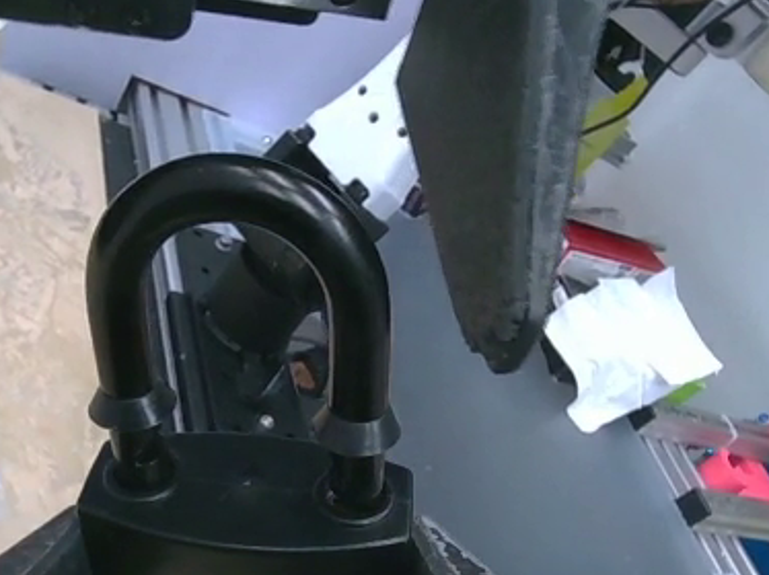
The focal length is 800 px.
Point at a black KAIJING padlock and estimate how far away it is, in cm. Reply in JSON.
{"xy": [251, 553], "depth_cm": 11.8}
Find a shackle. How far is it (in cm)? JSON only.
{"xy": [202, 189], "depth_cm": 9.6}
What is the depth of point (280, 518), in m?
0.121
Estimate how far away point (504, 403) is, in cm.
70.6
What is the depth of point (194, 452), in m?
0.133
